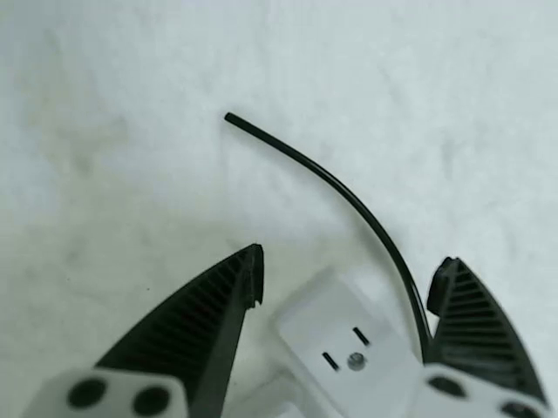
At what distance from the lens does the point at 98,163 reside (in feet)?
0.490

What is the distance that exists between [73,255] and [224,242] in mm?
58

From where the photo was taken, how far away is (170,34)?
0.147 metres

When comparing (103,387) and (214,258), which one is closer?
(103,387)

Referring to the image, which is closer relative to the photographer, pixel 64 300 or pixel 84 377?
pixel 84 377

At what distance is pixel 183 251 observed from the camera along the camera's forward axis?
14.8 centimetres

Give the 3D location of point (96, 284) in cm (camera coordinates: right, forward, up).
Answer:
(-7.2, 15.0, -2.8)

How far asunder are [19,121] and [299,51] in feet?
0.360

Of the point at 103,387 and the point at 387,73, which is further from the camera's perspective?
the point at 387,73

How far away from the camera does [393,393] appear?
12.5 centimetres

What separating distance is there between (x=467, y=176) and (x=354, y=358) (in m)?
0.075

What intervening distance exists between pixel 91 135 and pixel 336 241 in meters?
0.100

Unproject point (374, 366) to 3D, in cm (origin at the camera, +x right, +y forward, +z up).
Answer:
(2.8, 12.4, -4.9)

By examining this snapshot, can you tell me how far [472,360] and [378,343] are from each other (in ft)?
0.150

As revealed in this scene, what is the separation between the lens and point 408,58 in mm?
142

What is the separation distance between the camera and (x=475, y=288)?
107 mm

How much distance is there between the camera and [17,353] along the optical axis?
5.99 inches

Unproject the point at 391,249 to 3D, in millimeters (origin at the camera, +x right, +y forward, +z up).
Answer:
(37, 140, -14)

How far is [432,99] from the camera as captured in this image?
14.2cm

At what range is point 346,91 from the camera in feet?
0.470

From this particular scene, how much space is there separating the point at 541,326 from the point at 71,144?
18.5cm
